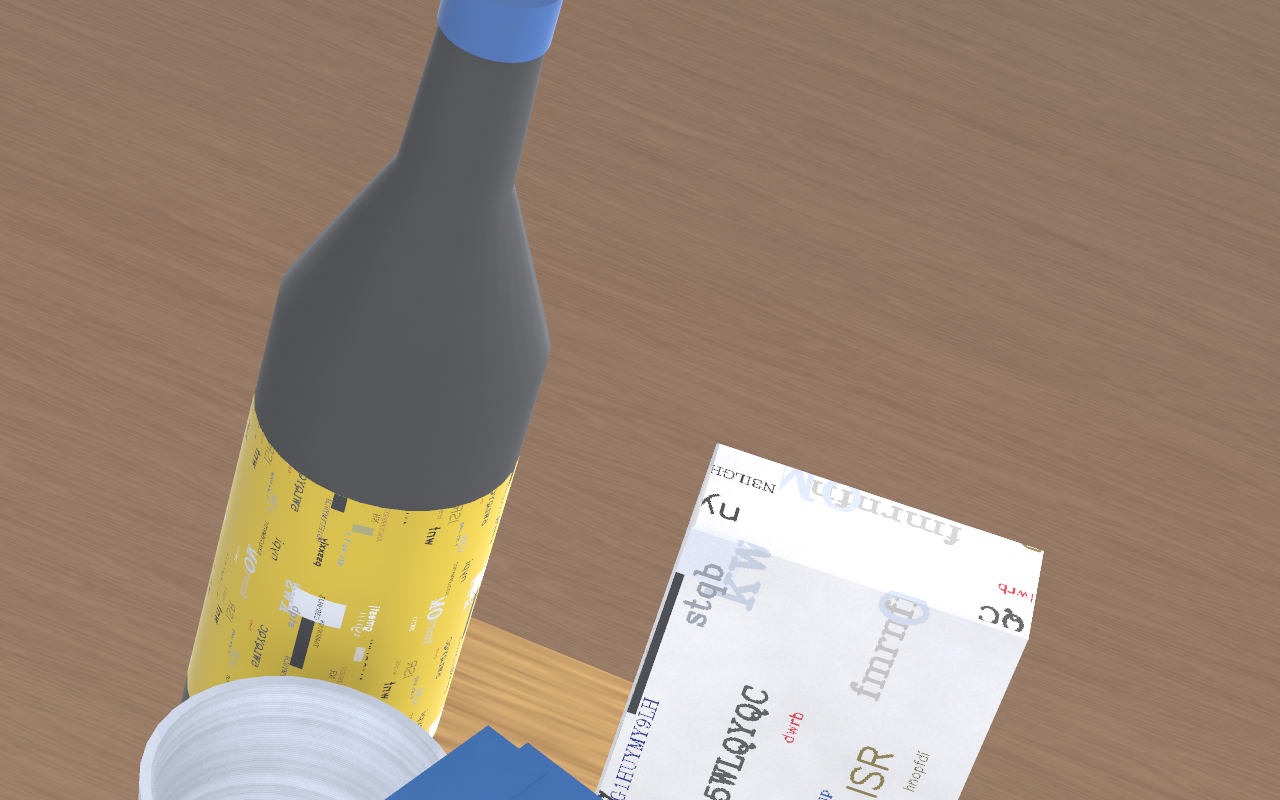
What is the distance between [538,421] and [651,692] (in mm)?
1593

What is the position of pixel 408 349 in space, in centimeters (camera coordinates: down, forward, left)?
(-1.3, 94.9, 6.1)

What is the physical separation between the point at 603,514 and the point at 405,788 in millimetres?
1745

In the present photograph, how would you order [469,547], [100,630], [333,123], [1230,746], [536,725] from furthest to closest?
1. [333,123]
2. [1230,746]
3. [100,630]
4. [536,725]
5. [469,547]

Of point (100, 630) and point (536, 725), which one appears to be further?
point (100, 630)

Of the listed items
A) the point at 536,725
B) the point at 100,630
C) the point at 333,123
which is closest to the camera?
the point at 536,725

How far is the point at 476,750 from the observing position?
784 millimetres

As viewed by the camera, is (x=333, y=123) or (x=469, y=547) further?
(x=333, y=123)

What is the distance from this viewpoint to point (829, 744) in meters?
0.984

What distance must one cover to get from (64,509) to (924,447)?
65.7 cm

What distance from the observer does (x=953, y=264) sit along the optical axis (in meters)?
2.854

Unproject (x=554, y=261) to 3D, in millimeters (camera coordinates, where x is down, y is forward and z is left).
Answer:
(-105, 2725, 65)

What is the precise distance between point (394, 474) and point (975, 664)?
16.4 centimetres

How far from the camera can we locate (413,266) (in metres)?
0.944

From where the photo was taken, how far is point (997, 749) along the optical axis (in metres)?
2.431

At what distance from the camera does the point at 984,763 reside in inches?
95.15

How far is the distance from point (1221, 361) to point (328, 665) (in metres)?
1.914

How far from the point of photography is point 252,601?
101.2cm

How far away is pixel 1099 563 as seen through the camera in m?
2.611

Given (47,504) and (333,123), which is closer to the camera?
(47,504)

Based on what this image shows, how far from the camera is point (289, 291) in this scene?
3.185 feet

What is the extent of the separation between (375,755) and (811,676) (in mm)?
126

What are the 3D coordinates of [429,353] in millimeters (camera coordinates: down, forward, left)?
(-12, 950, 56)
